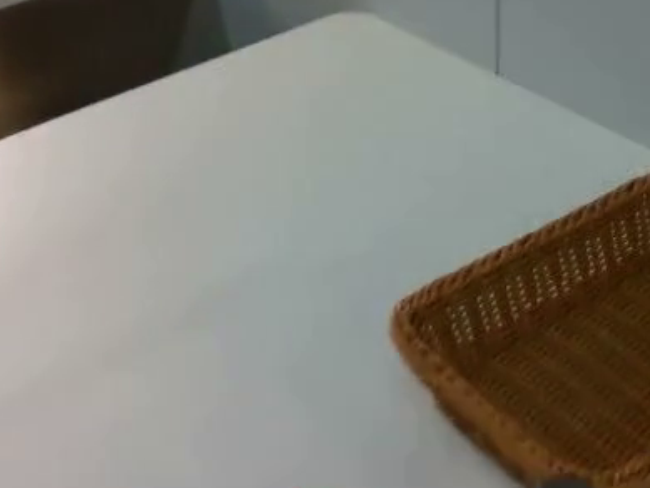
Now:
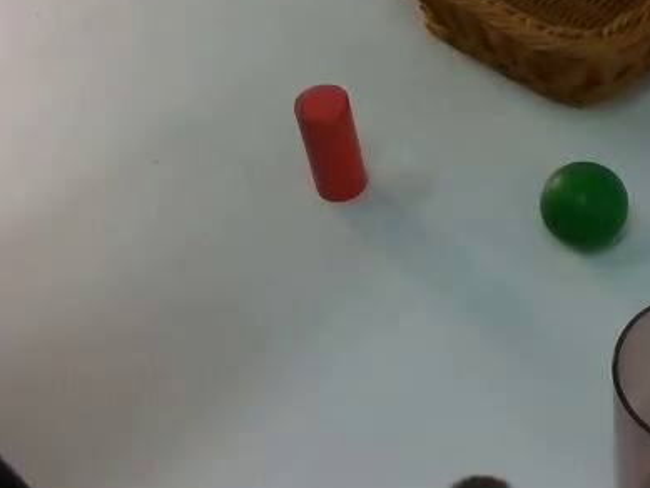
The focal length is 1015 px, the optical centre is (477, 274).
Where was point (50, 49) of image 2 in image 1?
[53, 379]
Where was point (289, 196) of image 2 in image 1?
out of view
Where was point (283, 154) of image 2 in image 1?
out of view
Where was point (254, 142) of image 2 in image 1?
out of view
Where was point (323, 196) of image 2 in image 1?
out of view
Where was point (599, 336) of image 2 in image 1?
out of view
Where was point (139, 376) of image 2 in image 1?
out of view
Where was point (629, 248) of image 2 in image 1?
out of view
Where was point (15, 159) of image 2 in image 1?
out of view
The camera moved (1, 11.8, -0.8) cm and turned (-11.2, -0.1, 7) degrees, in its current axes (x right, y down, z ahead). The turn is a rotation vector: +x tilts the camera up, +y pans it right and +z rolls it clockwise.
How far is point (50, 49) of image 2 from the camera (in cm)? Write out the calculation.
Same point in image 1: (53, 379)
Lens distortion: small
Corrected for the turn = (53, 379) rotated by (11.2, 0.1, -7) degrees = (61, 231)
Shift in y = 231 − 49 = 182 px
Pixels from centre = 231 − 274 = -43 px
Depth = (focal length × move down − pixels from centre × move ahead) ÷ shift = (1015 × 11.8 − (-43) × (-0.8)) ÷ 182 = (11977 − 34.4) ÷ 182 = 11942.6 ÷ 182 = 65.6 cm
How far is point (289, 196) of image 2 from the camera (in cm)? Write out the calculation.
Same point in image 1: out of view, so can't triangulate
Depth ≈ 56.5 cm
